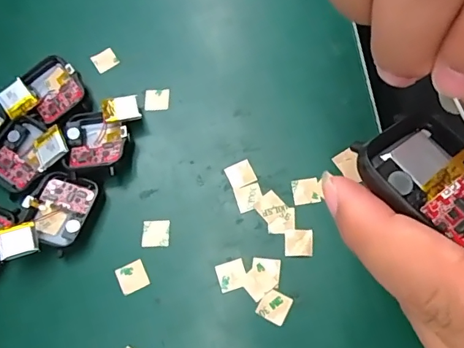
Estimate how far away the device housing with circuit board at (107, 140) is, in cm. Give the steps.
Opposite edges: (112, 97), (112, 176)
Physical span ≈ 4.8 cm
Apparent span = 176 − 97 = 79 px
Focal length ≈ 460 px
Distance = focal length × physical span ÷ apparent span = 460 × 4.8 ÷ 79 = 27.9 cm
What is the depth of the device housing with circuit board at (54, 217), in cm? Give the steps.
Opposite edges: (74, 176), (40, 242)
Physical span ≈ 4.3 cm
Apparent span = √((74 − 40)² + (242 − 176)²) = 74 px
Distance = focal length × physical span ÷ apparent span = 460 × 4.3 ÷ 74 = 26.7 cm
